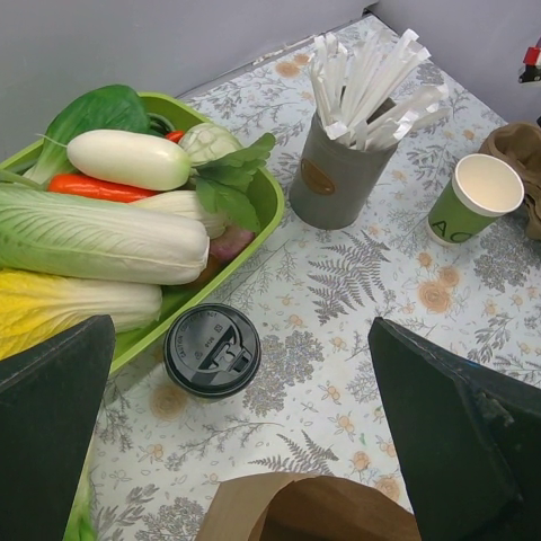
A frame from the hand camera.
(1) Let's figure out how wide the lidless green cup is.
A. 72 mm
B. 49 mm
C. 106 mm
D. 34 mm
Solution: A. 72 mm
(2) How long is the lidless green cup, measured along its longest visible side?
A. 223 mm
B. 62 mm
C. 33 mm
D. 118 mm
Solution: D. 118 mm
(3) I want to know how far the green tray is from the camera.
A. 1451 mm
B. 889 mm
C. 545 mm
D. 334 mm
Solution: C. 545 mm
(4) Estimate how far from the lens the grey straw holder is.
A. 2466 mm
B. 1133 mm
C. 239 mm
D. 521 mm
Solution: D. 521 mm
